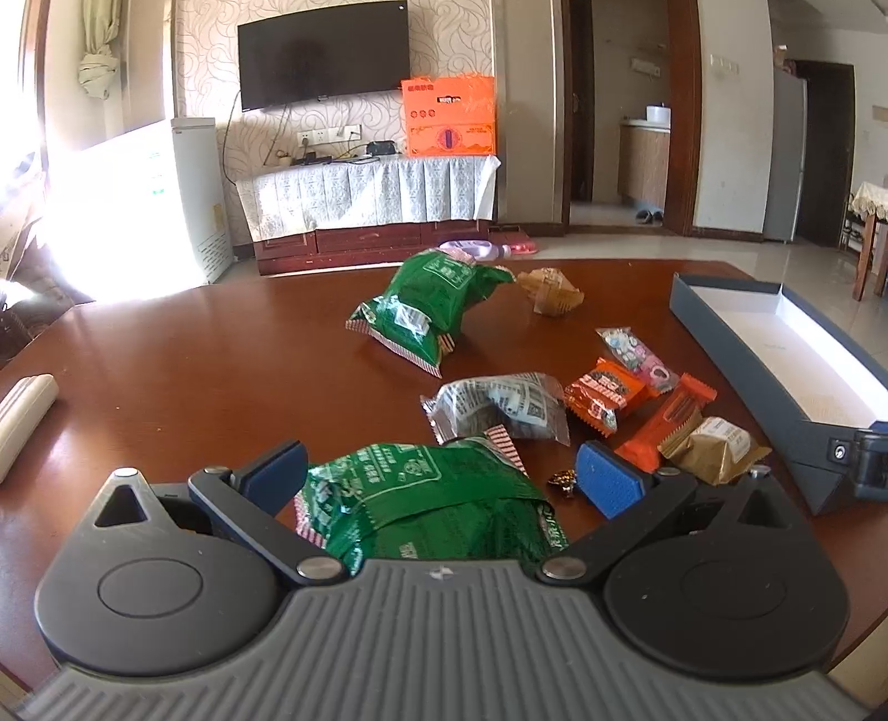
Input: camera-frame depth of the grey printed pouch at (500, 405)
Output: About 25.3 centimetres from the camera.
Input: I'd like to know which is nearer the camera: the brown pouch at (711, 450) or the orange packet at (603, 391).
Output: Going with the brown pouch.
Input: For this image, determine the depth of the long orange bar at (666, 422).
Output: About 25.2 centimetres from the camera.
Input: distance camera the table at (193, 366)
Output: Roughly 36.1 centimetres.
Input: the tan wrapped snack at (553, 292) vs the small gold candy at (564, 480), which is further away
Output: The tan wrapped snack sits farther back.
